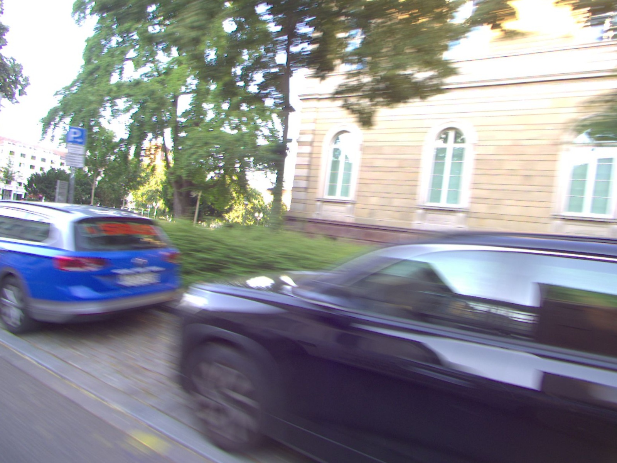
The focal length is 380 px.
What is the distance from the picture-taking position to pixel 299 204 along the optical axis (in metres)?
19.9

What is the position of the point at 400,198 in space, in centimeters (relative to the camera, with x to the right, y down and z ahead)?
(420, -143, 1736)

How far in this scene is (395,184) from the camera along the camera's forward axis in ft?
57.5

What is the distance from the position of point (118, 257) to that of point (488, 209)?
1464 centimetres

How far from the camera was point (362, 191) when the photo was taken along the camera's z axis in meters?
18.3

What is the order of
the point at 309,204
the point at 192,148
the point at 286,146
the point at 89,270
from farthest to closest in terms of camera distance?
the point at 309,204 > the point at 192,148 > the point at 286,146 > the point at 89,270

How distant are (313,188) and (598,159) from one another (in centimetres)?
1610

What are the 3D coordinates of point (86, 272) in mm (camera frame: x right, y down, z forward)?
(-2369, 417, 4063)

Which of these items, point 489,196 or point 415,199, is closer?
point 489,196

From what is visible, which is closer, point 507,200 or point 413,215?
point 507,200

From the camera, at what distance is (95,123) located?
42.8 feet

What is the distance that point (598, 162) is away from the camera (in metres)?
3.84

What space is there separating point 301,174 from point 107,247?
1524 cm

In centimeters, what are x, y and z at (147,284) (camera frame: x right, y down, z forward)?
(-194, 61, 459)

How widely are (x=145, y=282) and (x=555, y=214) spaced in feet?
48.9

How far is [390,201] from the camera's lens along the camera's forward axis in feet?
57.7

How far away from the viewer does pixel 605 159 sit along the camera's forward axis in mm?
3850

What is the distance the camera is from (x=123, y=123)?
16.6 metres

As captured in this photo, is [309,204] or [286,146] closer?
[286,146]

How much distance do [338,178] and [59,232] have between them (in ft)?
63.3

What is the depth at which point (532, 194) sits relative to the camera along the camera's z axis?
14.7 meters

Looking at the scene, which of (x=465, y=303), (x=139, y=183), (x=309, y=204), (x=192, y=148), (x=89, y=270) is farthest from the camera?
(x=139, y=183)

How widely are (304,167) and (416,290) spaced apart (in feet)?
55.7
